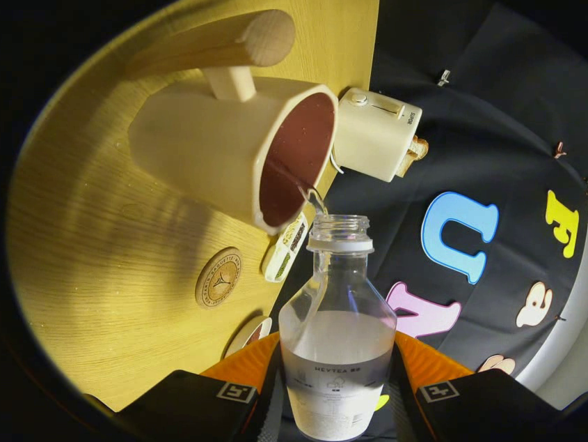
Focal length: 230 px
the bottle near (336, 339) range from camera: 9 centimeters
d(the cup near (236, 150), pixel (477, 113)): 115 centimeters
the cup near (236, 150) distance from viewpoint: 6 centimeters
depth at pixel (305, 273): 69 centimeters
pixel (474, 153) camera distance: 66 centimeters
